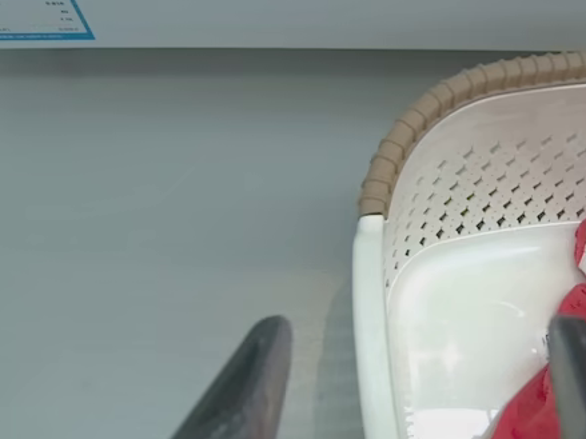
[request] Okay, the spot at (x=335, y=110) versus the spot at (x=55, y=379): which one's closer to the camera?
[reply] The spot at (x=55, y=379).
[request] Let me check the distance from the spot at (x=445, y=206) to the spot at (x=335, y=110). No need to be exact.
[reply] Approx. 124 mm.
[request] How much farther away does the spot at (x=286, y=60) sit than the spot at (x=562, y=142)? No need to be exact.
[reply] Approx. 133 mm.
